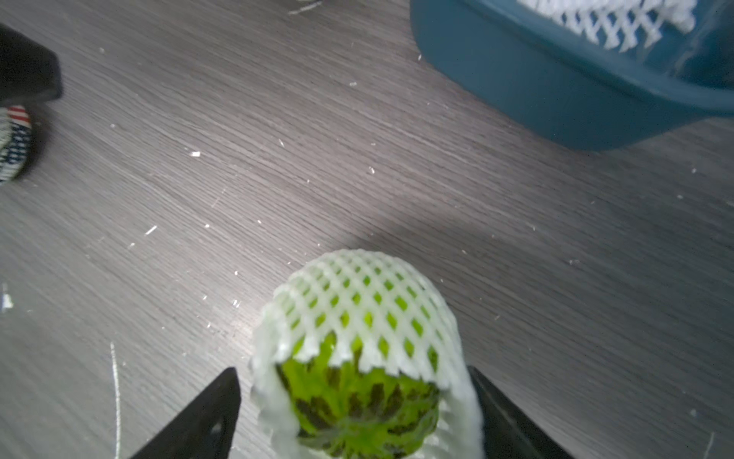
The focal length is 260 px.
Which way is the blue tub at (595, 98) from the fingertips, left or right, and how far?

Right by 0.081m.

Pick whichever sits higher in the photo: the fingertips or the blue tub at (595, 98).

The blue tub at (595, 98).

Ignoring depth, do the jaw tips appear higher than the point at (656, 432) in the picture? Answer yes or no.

Yes.

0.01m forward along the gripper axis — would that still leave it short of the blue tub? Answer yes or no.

Yes.

